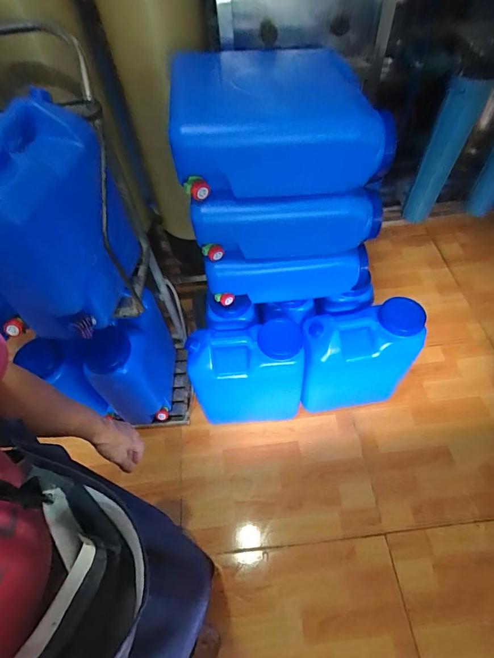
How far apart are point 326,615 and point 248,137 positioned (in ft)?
4.074

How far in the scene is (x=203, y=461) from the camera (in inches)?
51.69

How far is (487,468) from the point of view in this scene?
1255mm

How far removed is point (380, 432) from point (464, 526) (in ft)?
1.193

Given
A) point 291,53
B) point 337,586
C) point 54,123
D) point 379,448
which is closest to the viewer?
point 54,123

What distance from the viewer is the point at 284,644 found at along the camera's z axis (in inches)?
39.53

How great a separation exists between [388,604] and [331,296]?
895mm

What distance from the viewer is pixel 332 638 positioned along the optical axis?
3.304ft

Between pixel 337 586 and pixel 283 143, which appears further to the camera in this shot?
pixel 337 586

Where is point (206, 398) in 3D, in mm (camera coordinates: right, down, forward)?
(-128, 220, 1157)

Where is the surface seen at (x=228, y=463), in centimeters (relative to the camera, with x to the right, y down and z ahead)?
(-6.5, 47.7, 129.6)

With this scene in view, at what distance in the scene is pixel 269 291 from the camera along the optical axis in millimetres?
1051

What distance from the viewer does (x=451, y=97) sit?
1.192 metres

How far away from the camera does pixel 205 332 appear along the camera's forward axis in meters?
1.076

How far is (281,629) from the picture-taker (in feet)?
3.356

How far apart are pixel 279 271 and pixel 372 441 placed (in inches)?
28.96

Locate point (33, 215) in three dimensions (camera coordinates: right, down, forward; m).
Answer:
(-0.384, -0.205, 0.659)

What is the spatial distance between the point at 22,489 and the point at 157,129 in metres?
1.138

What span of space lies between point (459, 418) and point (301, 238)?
97.3 cm

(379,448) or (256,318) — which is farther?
(379,448)

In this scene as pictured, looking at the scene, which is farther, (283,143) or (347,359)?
(347,359)

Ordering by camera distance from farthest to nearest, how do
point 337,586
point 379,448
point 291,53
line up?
point 379,448 > point 337,586 > point 291,53

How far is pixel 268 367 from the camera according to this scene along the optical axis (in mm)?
1021
